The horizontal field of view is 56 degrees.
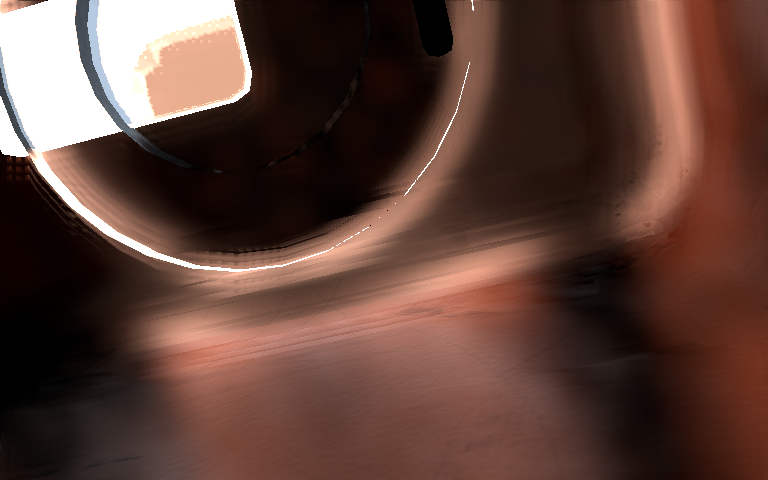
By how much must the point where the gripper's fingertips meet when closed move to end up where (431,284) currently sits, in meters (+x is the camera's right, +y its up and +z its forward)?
(-0.003, 0.006, -0.103)

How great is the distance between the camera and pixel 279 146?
0.201 ft

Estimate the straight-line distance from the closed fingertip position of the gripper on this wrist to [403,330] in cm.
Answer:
11.2

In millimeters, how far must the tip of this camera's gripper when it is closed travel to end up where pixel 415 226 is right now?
99

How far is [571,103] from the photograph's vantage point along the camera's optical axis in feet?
0.19

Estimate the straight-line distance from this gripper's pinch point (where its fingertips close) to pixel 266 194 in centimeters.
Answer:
9.9

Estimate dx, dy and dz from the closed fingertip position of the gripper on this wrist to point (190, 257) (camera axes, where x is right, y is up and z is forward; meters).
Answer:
(-0.024, 0.008, -0.096)

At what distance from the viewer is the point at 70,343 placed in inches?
2.46

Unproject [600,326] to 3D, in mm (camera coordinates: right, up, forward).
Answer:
(11, -5, 38)

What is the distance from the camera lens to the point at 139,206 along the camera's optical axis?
63mm

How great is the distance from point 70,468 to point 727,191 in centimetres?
4.1

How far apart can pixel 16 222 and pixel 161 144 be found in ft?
0.05

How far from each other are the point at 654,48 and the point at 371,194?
2.5 centimetres

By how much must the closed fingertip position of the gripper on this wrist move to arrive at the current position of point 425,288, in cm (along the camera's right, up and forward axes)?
(-0.3, 0.6, -10.3)
